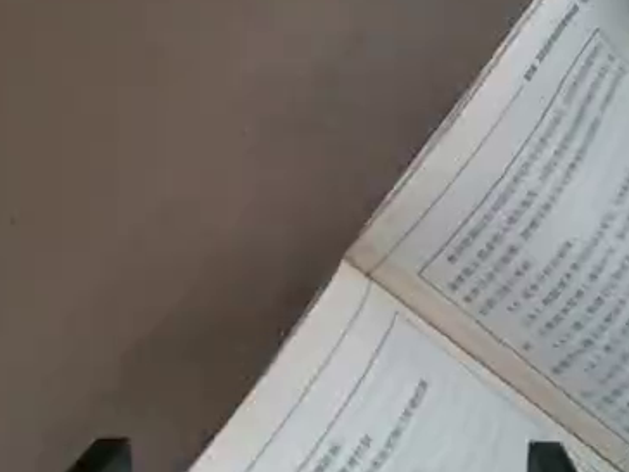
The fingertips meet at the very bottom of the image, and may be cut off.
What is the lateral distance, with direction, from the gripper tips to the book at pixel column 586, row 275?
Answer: right 8.0 centimeters
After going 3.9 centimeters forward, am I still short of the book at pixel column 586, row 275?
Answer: yes
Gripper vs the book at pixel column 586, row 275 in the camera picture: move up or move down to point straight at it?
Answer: up
